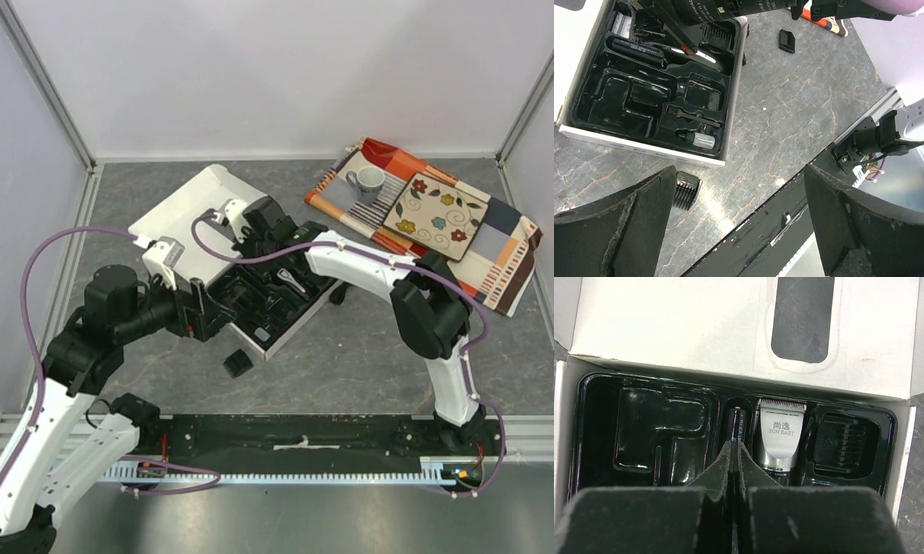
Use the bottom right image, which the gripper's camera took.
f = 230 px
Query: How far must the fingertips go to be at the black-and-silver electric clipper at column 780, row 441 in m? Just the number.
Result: 0.055
